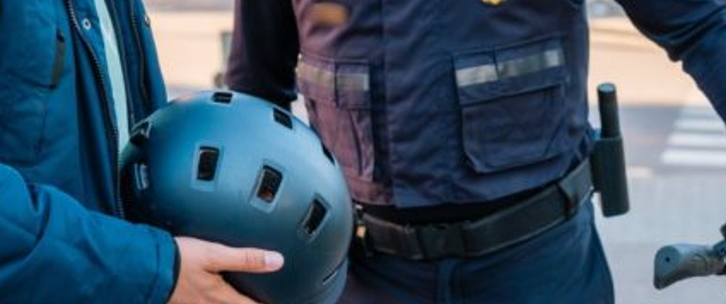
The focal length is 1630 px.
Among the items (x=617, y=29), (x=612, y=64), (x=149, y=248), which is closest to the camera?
(x=149, y=248)

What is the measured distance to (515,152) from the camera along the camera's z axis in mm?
2761

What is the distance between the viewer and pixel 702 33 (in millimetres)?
2698

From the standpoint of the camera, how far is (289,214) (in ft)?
7.08

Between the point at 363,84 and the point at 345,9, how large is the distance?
13 cm

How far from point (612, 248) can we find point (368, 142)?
15.1 ft

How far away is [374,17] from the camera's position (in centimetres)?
277

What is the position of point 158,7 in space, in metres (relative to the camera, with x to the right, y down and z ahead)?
(-3.22, -2.27, 25.54)

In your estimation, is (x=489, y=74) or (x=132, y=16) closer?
(x=132, y=16)

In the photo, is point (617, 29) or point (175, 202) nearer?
point (175, 202)

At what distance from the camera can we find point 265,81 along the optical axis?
10.3 feet

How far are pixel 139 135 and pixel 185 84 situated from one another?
1173 cm

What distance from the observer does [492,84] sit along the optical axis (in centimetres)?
272

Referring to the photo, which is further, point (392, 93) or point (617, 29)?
point (617, 29)

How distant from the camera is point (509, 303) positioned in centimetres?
280

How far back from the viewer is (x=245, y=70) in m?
3.14

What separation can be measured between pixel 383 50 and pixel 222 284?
78cm

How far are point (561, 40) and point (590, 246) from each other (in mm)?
388

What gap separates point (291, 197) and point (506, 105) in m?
0.68

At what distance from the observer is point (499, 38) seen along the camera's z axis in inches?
108

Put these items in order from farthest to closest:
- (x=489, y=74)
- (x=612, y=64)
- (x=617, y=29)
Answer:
(x=617, y=29) > (x=612, y=64) > (x=489, y=74)

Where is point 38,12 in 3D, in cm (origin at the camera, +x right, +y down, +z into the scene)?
(-39, -17, 197)

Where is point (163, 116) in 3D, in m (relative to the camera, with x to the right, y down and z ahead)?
(-0.28, -0.05, 2.25)
